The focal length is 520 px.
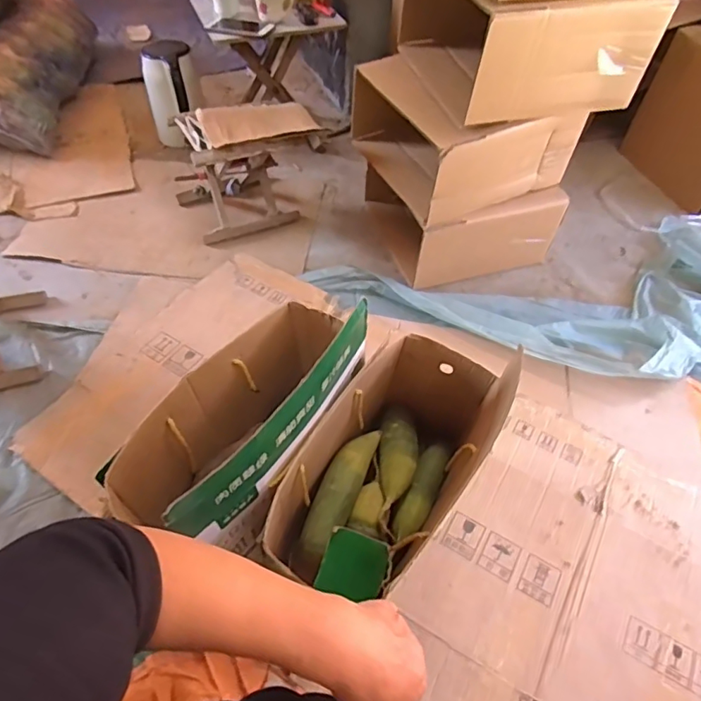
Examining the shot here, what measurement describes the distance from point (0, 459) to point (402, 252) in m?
0.949

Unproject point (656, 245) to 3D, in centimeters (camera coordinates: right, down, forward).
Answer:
(79.7, -27.2, 134.3)

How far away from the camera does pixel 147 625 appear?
0.297 m

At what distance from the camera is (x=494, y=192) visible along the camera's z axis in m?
1.075

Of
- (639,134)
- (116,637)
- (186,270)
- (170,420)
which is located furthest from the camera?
(639,134)

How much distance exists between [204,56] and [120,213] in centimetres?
111.3

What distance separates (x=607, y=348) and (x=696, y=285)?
38.5cm

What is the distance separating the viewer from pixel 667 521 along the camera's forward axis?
0.880m

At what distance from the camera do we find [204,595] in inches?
12.50

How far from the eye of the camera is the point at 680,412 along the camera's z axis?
3.398ft

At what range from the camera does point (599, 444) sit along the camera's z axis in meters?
0.961

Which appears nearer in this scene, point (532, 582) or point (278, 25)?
point (532, 582)

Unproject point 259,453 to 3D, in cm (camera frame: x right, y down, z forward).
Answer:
(-9.9, 11.2, 56.1)

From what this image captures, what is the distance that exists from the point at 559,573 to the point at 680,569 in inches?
8.05

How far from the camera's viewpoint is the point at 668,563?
83.5 centimetres

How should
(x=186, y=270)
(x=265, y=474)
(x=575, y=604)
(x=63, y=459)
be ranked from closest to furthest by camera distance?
(x=265, y=474)
(x=575, y=604)
(x=63, y=459)
(x=186, y=270)

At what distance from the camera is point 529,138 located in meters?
1.001

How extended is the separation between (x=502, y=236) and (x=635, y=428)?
486 millimetres

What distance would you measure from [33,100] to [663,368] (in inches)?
68.45

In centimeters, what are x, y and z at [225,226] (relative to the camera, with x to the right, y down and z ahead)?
(-31.2, -31.0, 128.5)

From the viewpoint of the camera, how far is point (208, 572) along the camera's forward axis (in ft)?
1.071

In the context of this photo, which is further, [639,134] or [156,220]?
[639,134]

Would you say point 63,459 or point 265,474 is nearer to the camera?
point 265,474
